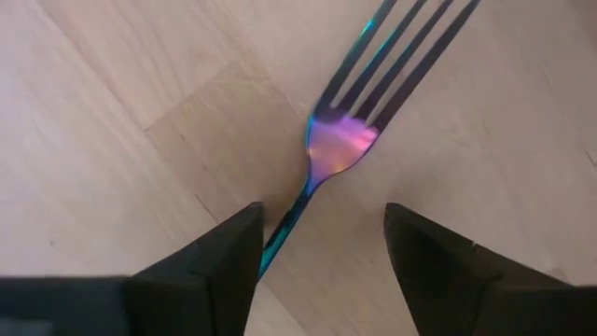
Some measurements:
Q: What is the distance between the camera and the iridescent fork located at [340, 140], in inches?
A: 3.9 inches
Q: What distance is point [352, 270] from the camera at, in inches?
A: 4.3 inches
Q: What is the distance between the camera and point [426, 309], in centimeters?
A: 7.7 centimeters
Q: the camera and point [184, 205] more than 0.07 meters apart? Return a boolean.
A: true
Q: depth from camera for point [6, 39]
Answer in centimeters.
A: 9.2 centimeters
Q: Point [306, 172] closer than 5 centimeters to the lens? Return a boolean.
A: false
